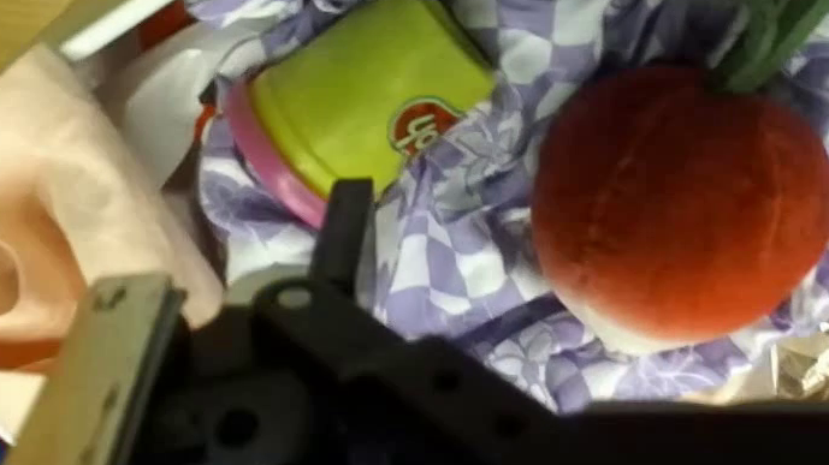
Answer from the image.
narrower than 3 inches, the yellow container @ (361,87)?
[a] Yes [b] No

[a] Yes

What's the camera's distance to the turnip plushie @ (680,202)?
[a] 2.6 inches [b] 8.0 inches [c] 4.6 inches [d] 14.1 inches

[b] 8.0 inches

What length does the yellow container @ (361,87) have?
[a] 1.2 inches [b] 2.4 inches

[b] 2.4 inches

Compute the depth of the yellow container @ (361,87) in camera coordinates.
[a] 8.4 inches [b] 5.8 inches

[a] 8.4 inches

